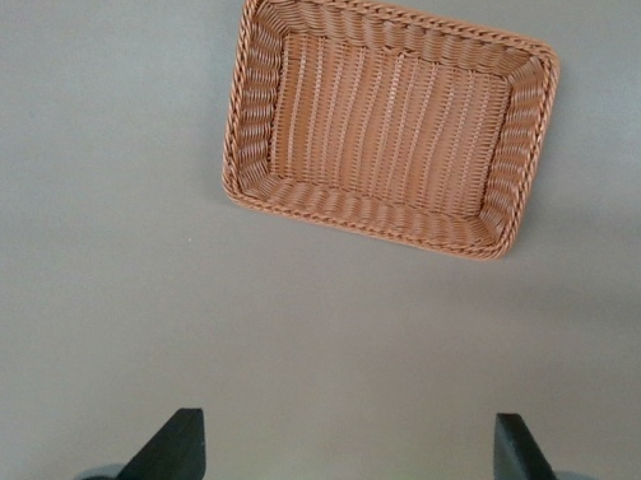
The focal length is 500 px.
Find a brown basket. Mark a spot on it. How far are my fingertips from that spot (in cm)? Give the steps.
Where the fingertips would meet: pixel (350, 440), depth ~ 16.4 cm
Brown basket: pixel (386, 121), depth ~ 59.7 cm
Forward = object depth - fingertip depth = 59.7 - 16.4 = 43.3 cm
Right of the fingertips ~ 1.7 cm
Down from the fingertips ~ -22.2 cm
Distance = sqrt(forward**2 + right**2 + down**2) = sqrt(43.3**2 + 1.7**2 + (-22.2)**2) = 48.7 cm
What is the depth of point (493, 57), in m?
0.548
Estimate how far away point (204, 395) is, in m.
0.701
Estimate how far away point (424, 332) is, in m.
0.665
